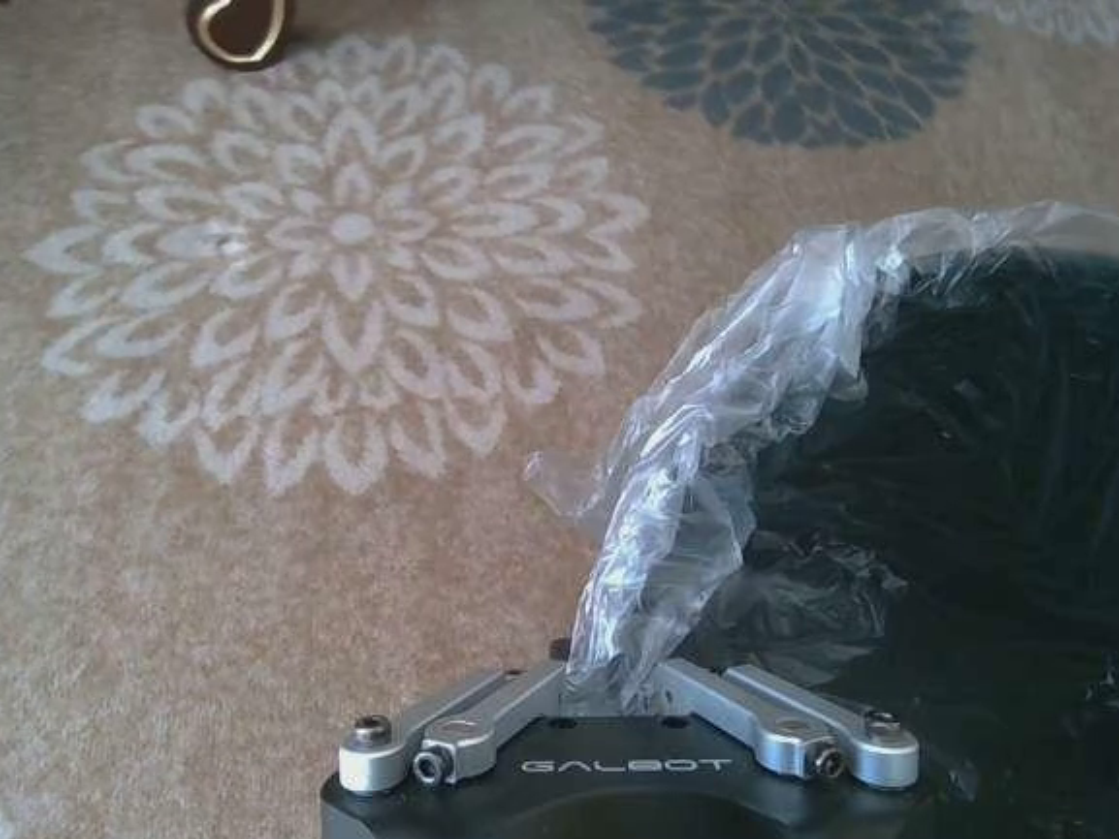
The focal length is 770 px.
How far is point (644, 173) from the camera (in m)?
0.627
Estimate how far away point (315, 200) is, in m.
0.592
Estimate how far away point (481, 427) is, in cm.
51.5
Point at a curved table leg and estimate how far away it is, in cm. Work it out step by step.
Pixel: (241, 33)
Edges: (191, 34), (287, 34)
Size in the image = 287 - 191 = 96 px
True size: about 7.7 cm
Distance = focal length * true size / size in the image = 770 * 7.7 / 96 = 61.8 cm
